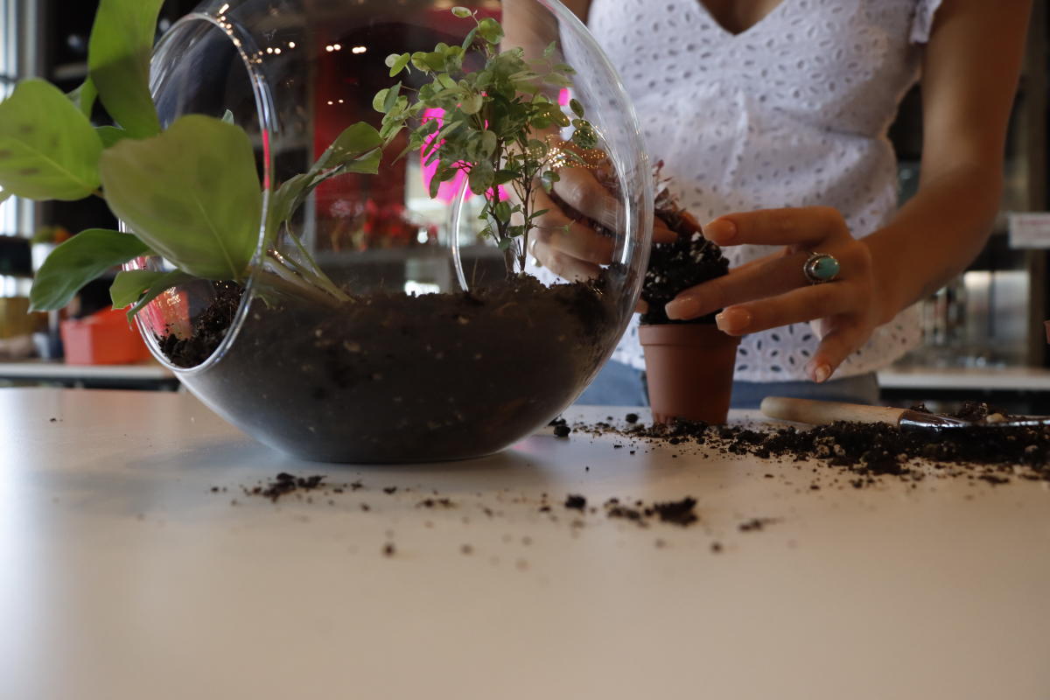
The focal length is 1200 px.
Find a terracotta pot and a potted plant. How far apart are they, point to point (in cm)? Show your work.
Terracotta pot: at (689, 370), depth: about 70.2 cm
Potted plant: at (684, 342), depth: about 69.9 cm
Gap across the image: about 1.7 cm
Depth gap = 70.2 - 69.9 = 0.3 cm
Total distance = sqrt(gap across the image^2 + depth gap^2) = sqrt(1.7^2 + 0.3^2) = 1.7 cm
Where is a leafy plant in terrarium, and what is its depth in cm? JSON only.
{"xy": [488, 125], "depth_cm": 55.9}
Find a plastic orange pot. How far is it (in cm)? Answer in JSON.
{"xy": [101, 339], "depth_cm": 199.2}
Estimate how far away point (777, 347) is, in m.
0.91
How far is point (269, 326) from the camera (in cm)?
51.4
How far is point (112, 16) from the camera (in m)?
0.53
